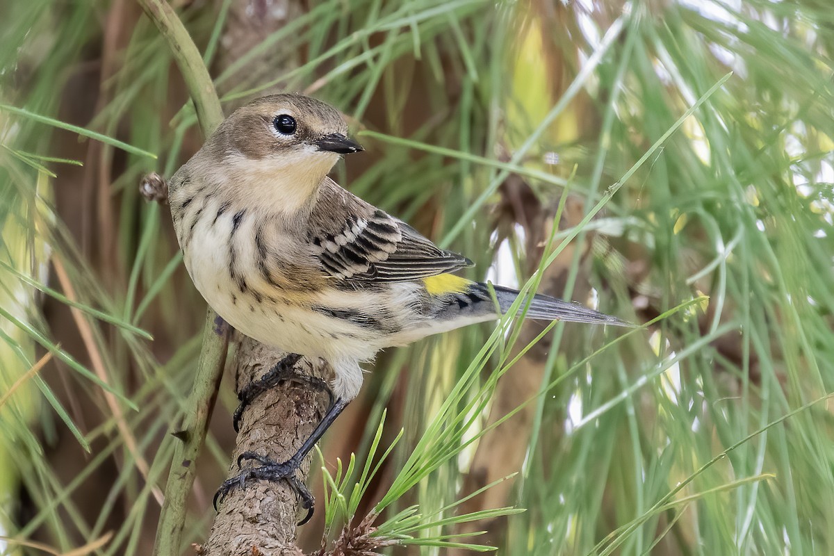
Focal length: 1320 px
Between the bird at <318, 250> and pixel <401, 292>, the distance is 2.7cm.
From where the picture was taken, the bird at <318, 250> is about 28.3cm away.
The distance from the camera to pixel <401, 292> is 30.1cm.
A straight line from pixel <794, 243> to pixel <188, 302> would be 14.6cm long.
